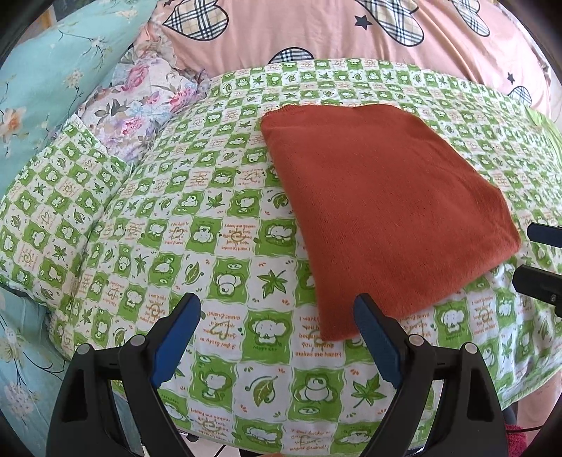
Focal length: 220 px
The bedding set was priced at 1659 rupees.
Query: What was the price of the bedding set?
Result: 1659 rupees.
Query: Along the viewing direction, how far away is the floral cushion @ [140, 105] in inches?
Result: 14.8 in.
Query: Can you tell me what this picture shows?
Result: A rust-orange cloth lies on a bed covered with a green-and-white checked sheet printed with little animals and leaves, with patterned fabrics around it and black gripper parts at the edges.
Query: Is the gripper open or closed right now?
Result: It's open.
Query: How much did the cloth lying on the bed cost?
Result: I can't tell from the photo.
